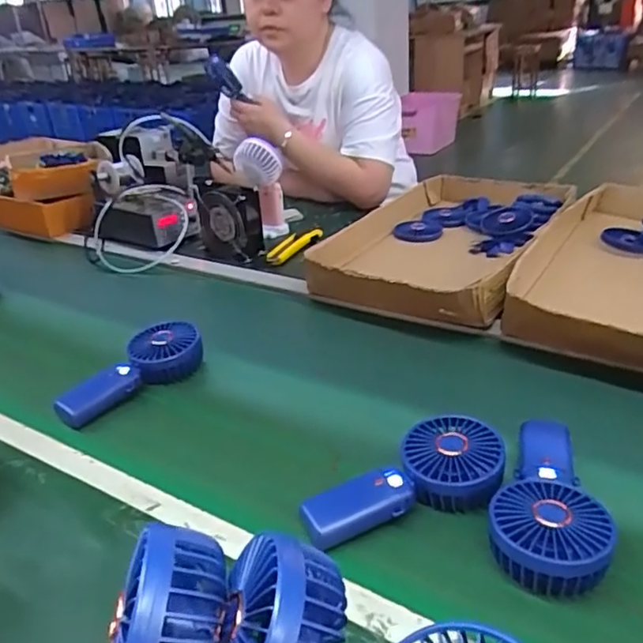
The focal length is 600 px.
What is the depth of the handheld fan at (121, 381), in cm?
71.2
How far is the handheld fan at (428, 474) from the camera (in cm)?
51.8
